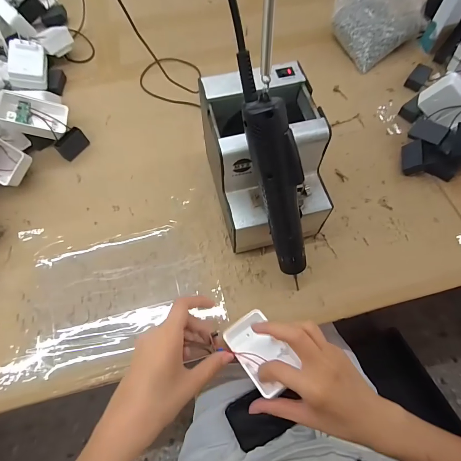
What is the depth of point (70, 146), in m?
0.472
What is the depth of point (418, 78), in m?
0.525
